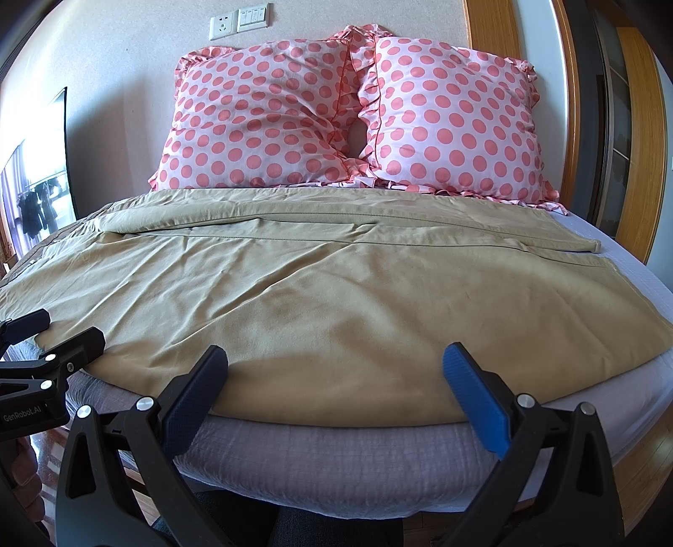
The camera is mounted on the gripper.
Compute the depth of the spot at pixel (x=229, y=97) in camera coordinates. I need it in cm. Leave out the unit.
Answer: 42.6
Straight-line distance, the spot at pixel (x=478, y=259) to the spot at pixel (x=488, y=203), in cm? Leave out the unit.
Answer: 23.8
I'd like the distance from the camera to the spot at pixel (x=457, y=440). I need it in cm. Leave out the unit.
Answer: 7.9
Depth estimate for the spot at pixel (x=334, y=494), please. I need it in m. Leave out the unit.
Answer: 0.065
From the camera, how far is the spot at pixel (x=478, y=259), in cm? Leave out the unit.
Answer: 20.0
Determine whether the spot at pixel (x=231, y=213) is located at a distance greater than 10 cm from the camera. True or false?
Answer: True
